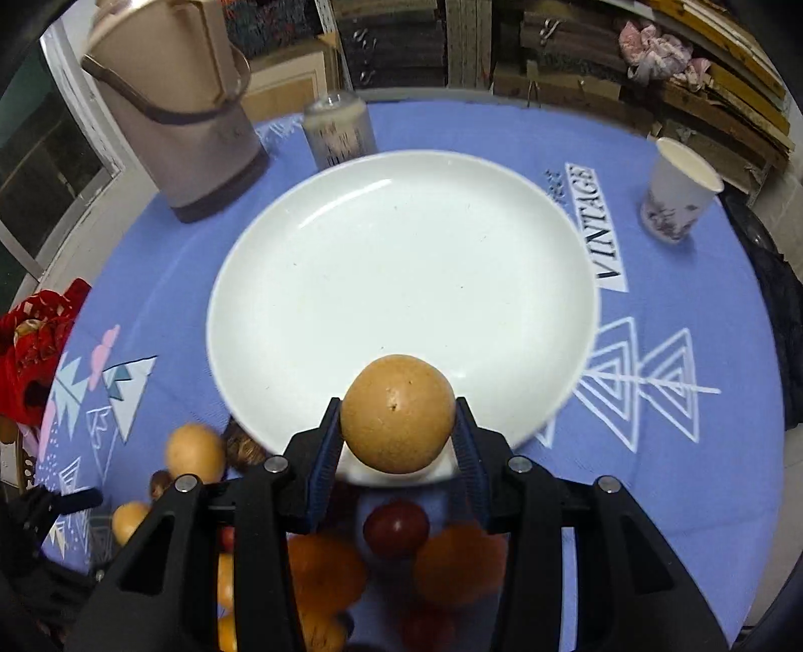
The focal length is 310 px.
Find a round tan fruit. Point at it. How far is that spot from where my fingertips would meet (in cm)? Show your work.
Where the fingertips would meet: pixel (399, 415), depth ≈ 12.9 cm
Round tan fruit: pixel (398, 415), depth ≈ 9.8 cm
Ahead = object depth - fingertip depth = 9.8 - 12.9 = -3.1 cm
Right of the fingertips ≈ -0.1 cm
Down from the fingertips ≈ -0.9 cm
Total distance = √(ahead² + right² + down²) = √((-3.1)² + (-0.1)² + (-0.9)²) = 3.2 cm
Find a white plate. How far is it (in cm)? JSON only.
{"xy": [402, 281], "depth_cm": 21.0}
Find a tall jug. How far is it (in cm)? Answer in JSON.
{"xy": [186, 116], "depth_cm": 19.8}
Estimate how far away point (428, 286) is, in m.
0.205
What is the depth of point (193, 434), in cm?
15.3
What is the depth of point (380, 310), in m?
0.202
